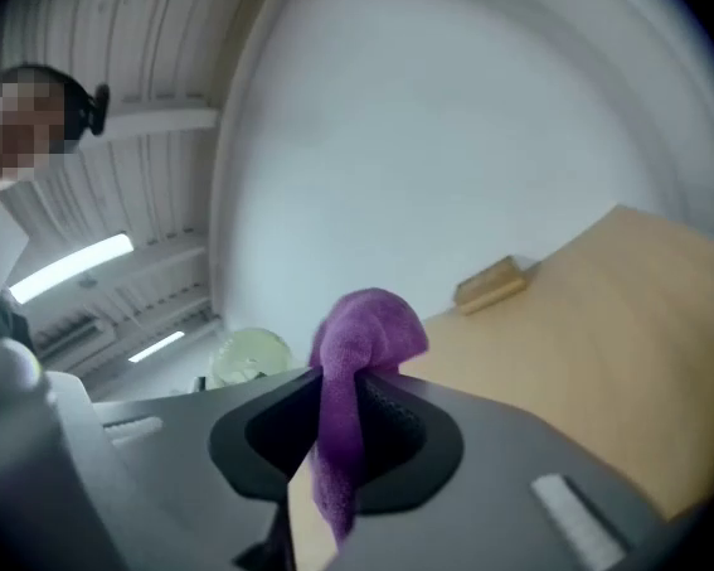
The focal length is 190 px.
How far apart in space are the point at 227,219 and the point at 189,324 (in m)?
2.471

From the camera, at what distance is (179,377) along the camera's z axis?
2.266m

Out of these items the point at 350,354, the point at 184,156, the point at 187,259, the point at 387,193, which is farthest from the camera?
the point at 187,259

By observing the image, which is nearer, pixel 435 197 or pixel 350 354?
pixel 350 354

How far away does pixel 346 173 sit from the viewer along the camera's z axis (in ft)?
2.324

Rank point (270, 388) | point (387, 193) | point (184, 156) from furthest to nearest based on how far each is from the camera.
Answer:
1. point (184, 156)
2. point (387, 193)
3. point (270, 388)

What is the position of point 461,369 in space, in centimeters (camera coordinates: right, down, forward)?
(25.9, 21.0, 42.8)

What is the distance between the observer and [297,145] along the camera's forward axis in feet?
2.472

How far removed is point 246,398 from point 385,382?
0.063 m

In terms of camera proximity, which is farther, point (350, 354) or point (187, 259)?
point (187, 259)

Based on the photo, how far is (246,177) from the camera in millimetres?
1033

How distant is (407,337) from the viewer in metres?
0.114

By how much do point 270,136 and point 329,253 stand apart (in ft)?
2.423

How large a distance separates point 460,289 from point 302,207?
81.4 centimetres

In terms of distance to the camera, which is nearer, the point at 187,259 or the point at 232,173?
the point at 232,173

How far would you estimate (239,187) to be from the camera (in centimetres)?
111.1

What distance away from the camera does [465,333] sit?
1.789 feet

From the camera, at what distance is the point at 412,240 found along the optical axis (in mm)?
703

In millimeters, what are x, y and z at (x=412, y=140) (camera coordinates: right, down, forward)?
(196, -484, 536)

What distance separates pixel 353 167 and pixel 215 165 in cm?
109.4

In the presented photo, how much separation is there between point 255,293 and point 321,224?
3.705 feet

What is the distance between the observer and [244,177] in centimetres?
104.0

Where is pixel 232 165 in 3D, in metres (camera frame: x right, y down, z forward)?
(-0.892, -0.861, 1.059)
